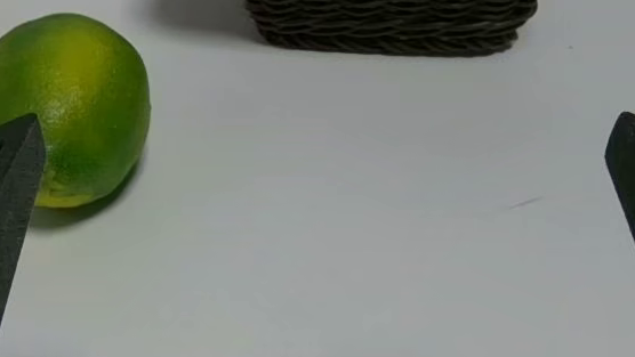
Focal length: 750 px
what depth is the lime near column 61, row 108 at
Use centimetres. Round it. 24 cm
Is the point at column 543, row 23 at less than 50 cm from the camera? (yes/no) yes
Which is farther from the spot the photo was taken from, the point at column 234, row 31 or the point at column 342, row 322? the point at column 234, row 31
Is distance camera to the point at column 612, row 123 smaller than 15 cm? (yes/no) no
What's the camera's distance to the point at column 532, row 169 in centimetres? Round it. 31 cm
